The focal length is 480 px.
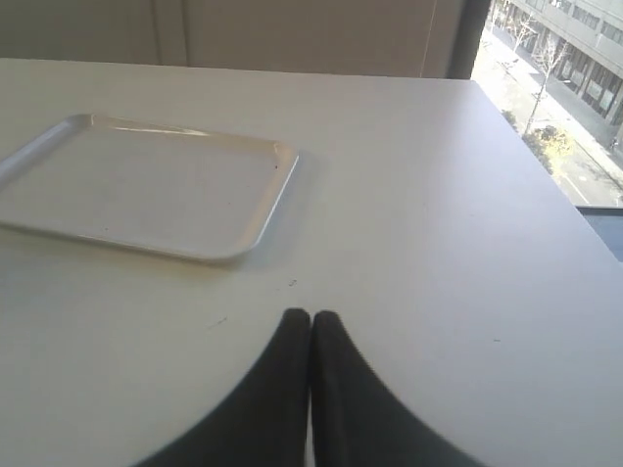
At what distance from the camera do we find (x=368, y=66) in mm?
1012

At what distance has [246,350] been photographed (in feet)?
0.982

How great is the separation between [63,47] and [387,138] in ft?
2.763

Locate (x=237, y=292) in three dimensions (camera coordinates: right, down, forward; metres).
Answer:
(-0.051, 0.041, 0.338)

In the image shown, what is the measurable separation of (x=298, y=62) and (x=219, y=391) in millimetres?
861

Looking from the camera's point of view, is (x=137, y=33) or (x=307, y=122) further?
(x=137, y=33)

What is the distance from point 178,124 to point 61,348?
305mm

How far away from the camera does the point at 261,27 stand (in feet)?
3.177

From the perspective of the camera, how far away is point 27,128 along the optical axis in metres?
0.512

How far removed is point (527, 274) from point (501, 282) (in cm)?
2.5

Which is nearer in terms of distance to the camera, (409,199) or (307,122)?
(409,199)

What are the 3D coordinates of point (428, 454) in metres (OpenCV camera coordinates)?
(0.015, 0.029, 0.064)

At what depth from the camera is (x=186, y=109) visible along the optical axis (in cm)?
56.8

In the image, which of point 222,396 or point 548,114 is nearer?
point 222,396

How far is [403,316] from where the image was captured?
0.326 meters

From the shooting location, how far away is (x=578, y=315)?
33.4cm

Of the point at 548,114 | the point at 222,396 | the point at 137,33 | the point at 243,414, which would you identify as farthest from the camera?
the point at 548,114

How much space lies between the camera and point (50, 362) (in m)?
0.287

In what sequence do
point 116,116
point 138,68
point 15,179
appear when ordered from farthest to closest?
1. point 138,68
2. point 116,116
3. point 15,179

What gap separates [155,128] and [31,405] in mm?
329

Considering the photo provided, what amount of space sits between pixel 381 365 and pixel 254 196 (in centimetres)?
20.0

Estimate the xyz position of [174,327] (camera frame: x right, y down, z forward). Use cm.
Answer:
(-8.7, 6.0, 31.1)

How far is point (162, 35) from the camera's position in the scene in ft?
3.278
